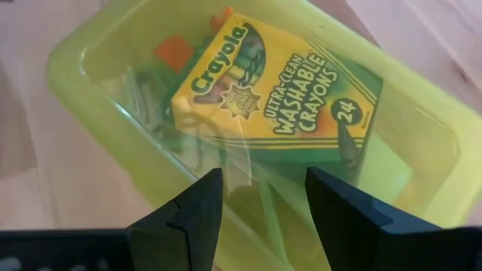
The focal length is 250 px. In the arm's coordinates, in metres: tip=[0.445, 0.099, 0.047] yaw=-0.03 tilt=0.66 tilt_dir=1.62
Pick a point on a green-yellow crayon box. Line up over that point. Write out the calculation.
Green-yellow crayon box: pixel (279, 95)
Going straight down, the gripper lands at: (267, 189)
Offset right in the image ≈ 0.009 m
Offset up in the image ≈ 0.063 m
Image right, in the arm's axes = (cos(yaw), sin(yaw)) = (cos(-0.03), sin(-0.03)) = (1.000, -0.030)
Image up, in the arm's axes = (-sin(yaw), cos(yaw)) = (0.030, 1.000)
Move = offset right × image right + offset up × image up = 0.009 × (1.000, -0.030) + 0.063 × (0.030, 1.000) = (0.011, 0.063) m
New position = tip + move = (0.445, 0.099) + (0.011, 0.063) = (0.456, 0.162) m
Length of the move = √(0.011² + 0.063²) = 0.064 m
Lined up already (within 0.02 m)? 0.064 ≥ 0.02, so no
